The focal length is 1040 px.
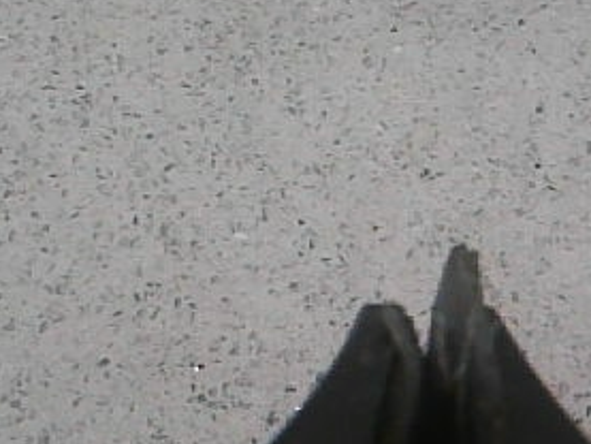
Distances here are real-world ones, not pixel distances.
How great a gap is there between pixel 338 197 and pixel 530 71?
73 millimetres

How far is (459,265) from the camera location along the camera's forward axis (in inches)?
5.36

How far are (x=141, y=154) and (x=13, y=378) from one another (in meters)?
0.07

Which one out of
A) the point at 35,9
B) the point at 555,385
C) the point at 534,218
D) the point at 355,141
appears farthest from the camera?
the point at 35,9

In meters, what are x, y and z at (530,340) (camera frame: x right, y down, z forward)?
(0.064, 0.032, 0.282)

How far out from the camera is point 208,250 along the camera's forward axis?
0.31 metres

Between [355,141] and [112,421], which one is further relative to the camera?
[355,141]

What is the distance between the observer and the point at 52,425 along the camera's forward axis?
0.30 meters

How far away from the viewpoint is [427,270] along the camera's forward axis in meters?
0.30

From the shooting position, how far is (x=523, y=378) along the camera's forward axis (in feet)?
0.34

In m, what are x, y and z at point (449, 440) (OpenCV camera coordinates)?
(0.016, 0.023, 0.110)

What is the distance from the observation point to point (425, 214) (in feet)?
0.99

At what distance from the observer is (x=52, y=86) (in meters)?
0.35

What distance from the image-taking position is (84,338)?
30.6cm

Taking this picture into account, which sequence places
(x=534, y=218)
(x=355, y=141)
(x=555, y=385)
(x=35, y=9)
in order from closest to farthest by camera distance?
(x=555, y=385)
(x=534, y=218)
(x=355, y=141)
(x=35, y=9)

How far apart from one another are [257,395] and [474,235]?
7.5 cm

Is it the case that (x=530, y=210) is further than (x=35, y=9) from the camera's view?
No

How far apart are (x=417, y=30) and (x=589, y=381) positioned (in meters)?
0.12

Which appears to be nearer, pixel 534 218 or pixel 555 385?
pixel 555 385

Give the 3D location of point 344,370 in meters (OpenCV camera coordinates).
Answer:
(0.005, 0.015, 0.106)

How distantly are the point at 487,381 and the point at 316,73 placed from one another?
23.9 cm

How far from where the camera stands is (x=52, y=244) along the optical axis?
0.32 meters

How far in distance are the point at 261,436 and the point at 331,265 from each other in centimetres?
5.0
